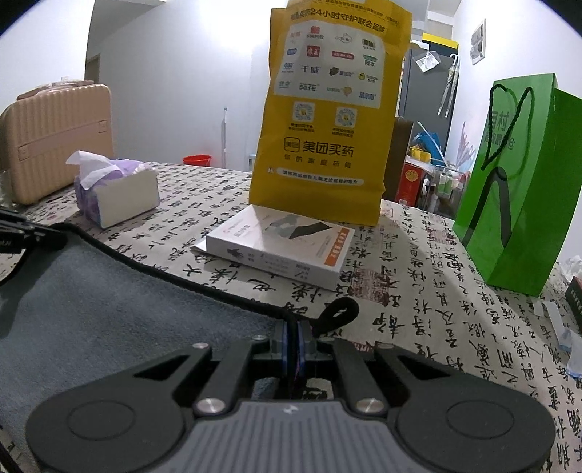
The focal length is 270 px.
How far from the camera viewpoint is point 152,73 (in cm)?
238.5

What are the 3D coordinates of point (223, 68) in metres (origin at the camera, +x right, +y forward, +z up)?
(-0.714, 2.205, 2.004)

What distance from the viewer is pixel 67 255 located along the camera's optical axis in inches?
8.71

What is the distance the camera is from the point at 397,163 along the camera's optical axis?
0.93 metres

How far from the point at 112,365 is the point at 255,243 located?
0.534 feet

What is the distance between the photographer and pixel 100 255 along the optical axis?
0.23 metres

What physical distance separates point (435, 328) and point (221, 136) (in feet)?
9.57

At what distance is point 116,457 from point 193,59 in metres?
3.32

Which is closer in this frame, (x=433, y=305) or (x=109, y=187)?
(x=433, y=305)

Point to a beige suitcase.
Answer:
(55, 138)

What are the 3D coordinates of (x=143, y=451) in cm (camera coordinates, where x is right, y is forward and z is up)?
(-2.8, 3.6, -3.6)

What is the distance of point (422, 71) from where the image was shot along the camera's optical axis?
6.542ft

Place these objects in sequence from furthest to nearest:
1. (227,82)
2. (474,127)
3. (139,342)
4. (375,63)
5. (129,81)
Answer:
(129,81)
(227,82)
(474,127)
(375,63)
(139,342)

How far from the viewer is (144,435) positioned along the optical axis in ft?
0.13

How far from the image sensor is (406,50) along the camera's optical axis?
9.22 inches

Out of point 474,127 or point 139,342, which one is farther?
point 474,127

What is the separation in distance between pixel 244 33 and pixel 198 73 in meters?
0.67

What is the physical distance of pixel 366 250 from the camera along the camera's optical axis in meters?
0.31
